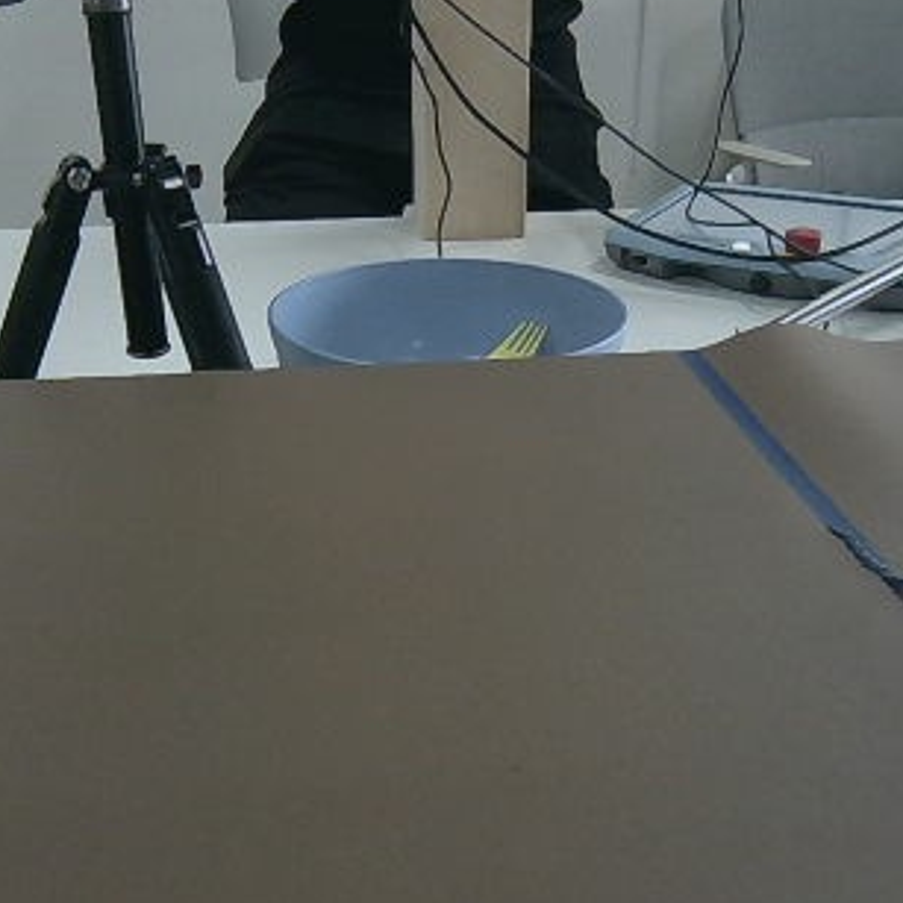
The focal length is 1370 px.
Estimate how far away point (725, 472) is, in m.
0.543
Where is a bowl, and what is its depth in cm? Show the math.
Location: (407, 310)
Edges: (269, 315), (621, 305)
Span in the image = √((621 − 269)² + (315 − 305)²) = 352 px
True span ≈ 19.5 cm
Depth = focal length × true span / span in the image = 1370 × 19.5 / 352 = 75.9 cm
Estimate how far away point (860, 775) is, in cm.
37.0
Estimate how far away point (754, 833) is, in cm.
34.8
